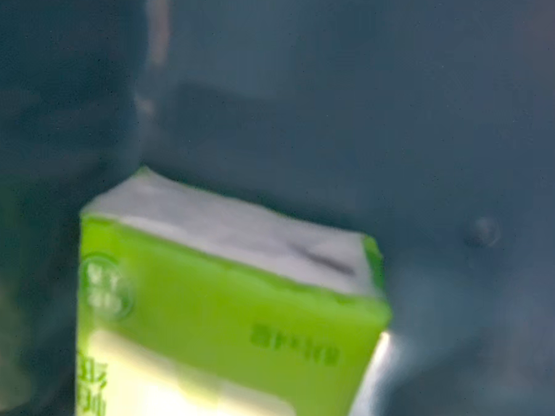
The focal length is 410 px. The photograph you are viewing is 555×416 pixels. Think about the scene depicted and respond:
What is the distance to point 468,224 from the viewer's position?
85mm

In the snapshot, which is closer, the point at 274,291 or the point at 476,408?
the point at 274,291

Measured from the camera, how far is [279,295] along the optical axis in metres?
0.064

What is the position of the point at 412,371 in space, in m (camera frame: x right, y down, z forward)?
(0.029, 0.034, 0.097)

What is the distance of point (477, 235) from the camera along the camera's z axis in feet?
0.279

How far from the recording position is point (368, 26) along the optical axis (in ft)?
0.248

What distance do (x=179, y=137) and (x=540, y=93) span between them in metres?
0.064

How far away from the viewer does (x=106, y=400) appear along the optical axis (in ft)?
0.243

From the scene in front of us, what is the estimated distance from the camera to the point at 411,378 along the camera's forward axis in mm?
97

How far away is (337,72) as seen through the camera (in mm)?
79

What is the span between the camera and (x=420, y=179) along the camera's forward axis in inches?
3.27

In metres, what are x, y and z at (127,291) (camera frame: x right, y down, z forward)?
(-0.025, 0.013, 0.066)

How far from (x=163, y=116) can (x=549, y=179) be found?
2.80 inches

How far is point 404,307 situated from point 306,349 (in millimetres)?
33

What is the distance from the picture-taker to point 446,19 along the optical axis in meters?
0.074

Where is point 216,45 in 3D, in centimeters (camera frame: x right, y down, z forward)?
(-1.2, -2.9, 7.9)

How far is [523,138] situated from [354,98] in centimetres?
2.9

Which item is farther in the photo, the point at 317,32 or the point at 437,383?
the point at 437,383

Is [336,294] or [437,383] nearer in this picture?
[336,294]
